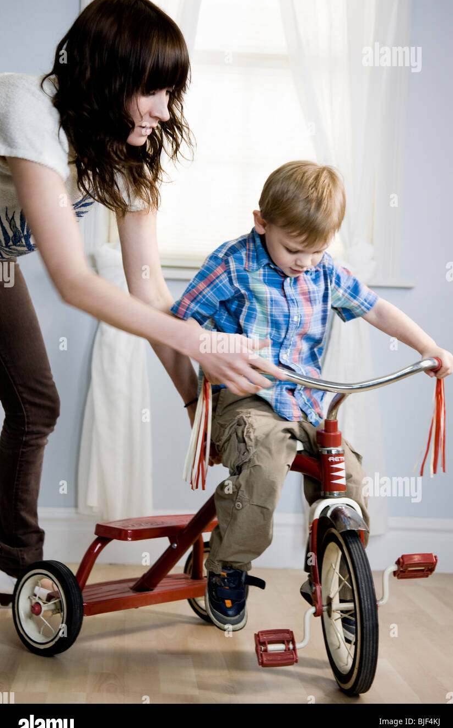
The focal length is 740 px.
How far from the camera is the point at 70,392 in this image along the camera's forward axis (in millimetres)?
2378

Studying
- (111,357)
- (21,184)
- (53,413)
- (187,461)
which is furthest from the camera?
(111,357)

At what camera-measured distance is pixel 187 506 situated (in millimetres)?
2423

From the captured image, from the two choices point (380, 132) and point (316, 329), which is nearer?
point (316, 329)

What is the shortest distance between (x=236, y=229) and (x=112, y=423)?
0.75 metres

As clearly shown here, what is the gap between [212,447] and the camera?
5.18 ft

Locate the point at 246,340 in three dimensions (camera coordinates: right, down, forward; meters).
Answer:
(0.03, -0.04, 1.09)

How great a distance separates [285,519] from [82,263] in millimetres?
1515

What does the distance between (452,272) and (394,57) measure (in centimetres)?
71

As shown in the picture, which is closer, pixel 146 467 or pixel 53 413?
pixel 53 413

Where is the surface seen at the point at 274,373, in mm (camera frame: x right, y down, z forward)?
(72, 14, 1099)

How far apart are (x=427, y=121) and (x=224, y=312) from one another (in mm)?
1232

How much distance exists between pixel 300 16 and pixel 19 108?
1463mm

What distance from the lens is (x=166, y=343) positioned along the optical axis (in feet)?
3.53

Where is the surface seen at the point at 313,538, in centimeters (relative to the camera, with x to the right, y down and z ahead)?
(17, 33, 141)

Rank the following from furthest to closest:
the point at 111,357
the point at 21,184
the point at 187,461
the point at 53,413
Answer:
the point at 111,357, the point at 53,413, the point at 187,461, the point at 21,184

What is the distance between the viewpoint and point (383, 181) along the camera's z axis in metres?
2.40

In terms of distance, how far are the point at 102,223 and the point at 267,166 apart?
1.85ft

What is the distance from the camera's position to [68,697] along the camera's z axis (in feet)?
4.60

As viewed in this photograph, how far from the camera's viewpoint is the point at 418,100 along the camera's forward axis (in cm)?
238

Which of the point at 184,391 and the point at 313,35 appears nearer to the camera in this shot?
the point at 184,391

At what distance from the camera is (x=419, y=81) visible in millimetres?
2382

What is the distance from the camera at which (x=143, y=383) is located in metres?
2.33
